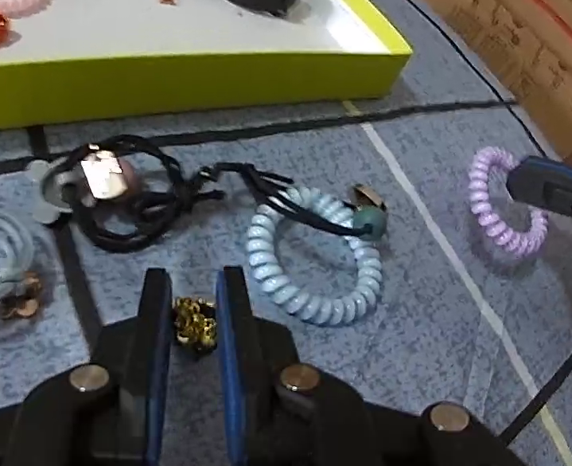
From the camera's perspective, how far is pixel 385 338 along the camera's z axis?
0.176 m

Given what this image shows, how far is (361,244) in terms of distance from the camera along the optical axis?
7.39 inches

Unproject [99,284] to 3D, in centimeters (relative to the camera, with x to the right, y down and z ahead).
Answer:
(-5.6, 1.7, 14.2)

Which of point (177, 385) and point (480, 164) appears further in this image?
point (480, 164)

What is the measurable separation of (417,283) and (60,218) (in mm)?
139

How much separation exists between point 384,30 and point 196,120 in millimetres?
130

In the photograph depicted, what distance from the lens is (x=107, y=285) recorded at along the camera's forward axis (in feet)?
0.467

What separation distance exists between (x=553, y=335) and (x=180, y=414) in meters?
0.183

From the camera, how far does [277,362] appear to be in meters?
0.089

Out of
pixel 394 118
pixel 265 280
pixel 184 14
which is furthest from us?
pixel 394 118

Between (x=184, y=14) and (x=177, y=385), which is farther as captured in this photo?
(x=184, y=14)

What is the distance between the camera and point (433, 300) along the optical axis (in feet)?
0.642

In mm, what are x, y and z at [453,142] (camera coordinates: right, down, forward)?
(99, -49, 269)

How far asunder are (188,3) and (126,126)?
10.6cm

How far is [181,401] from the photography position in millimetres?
131

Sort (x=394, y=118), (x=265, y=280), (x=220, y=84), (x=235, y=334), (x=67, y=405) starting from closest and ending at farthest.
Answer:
(x=67, y=405)
(x=235, y=334)
(x=265, y=280)
(x=220, y=84)
(x=394, y=118)

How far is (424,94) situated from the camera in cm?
28.7

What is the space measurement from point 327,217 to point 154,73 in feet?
0.277

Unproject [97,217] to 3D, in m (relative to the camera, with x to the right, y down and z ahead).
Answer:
(-0.060, -0.004, 0.150)

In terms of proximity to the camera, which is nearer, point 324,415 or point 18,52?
point 324,415

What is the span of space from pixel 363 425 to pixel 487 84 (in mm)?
331

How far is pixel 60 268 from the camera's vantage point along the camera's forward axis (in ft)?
0.455

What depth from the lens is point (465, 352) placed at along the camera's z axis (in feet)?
0.613
